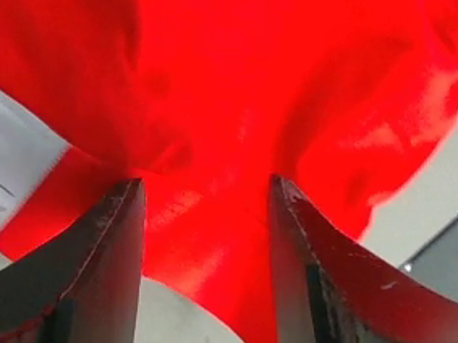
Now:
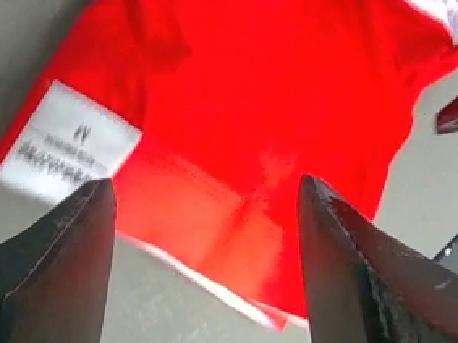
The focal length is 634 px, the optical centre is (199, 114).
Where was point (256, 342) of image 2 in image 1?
hidden
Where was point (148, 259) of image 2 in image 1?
hidden
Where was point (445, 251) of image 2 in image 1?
out of view
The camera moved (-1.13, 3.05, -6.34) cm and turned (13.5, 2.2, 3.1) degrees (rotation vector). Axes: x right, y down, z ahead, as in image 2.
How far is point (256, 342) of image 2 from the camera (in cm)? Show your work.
Match in image 1: hidden, so can't triangulate
Depth ≈ 28.3 cm
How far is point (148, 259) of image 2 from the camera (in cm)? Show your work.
Match in image 1: hidden, so can't triangulate
Depth ≈ 24.2 cm
